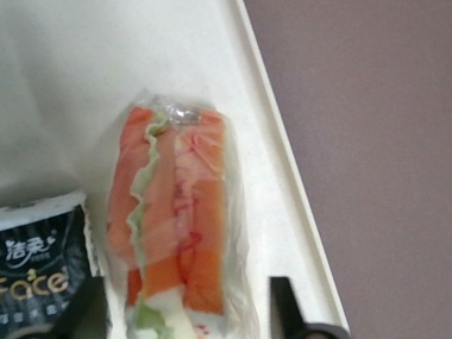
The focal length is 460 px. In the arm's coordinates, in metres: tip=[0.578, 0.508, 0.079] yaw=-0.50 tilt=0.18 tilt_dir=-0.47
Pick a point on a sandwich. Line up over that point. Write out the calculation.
Sandwich: pixel (173, 232)
Spot straight below the gripper: (184, 268)
Offset right in the picture ≈ -0.004 m
Offset up in the picture ≈ 0.013 m
Picture right, in the arm's axes = (cos(yaw), sin(yaw)) = (cos(-0.50), sin(-0.50)) = (0.878, -0.479)
Picture up, in the arm's axes = (-sin(yaw), cos(yaw)) = (0.479, 0.878)
Move = offset right × picture right + offset up × picture up = -0.004 × (0.878, -0.479) + 0.013 × (0.479, 0.878) = (0.003, 0.013) m
Goal = tip + move = (0.578, 0.508) + (0.003, 0.013) = (0.581, 0.521) m
Length of the move = √(0.003² + 0.013²) = 0.013 m
Lined up before moving (within 0.02 m)? 0.013 < 0.02, so yes
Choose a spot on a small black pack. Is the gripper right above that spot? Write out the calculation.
Small black pack: pixel (30, 267)
Spot straight below the gripper: (184, 268)
Offset right in the picture ≈ -0.065 m
Offset up in the picture ≈ -0.008 m
Picture right, in the arm's axes = (cos(yaw), sin(yaw)) = (cos(-0.50), sin(-0.50)) = (0.878, -0.479)
Picture up, in the arm's axes = (-sin(yaw), cos(yaw)) = (0.479, 0.878)
Move = offset right × picture right + offset up × picture up = -0.065 × (0.878, -0.479) + (-0.008) × (0.479, 0.878) = (-0.061, 0.024) m
Goal = tip + move = (0.578, 0.508) + (-0.061, 0.024) = (0.517, 0.532) m
Length of the move = √((-0.061)² + 0.024²) = 0.066 m
Lined up (within 0.02 m)? 0.066 ≥ 0.02, so no
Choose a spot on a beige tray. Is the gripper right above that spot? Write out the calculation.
Beige tray: pixel (12, 29)
Spot straight below the gripper: (184, 268)
Offset right in the picture ≈ -0.072 m
Offset up in the picture ≈ 0.097 m
Picture right, in the arm's axes = (cos(yaw), sin(yaw)) = (cos(-0.50), sin(-0.50)) = (0.878, -0.479)
Picture up, in the arm's axes = (-sin(yaw), cos(yaw)) = (0.479, 0.878)
Move = offset right × picture right + offset up × picture up = -0.072 × (0.878, -0.479) + 0.097 × (0.479, 0.878) = (-0.017, 0.120) m
Goal = tip + move = (0.578, 0.508) + (-0.017, 0.120) = (0.561, 0.628) m
Length of the move = √((-0.017)² + 0.120²) = 0.121 m
Lined up (within 0.02 m)? 0.121 ≥ 0.02, so no
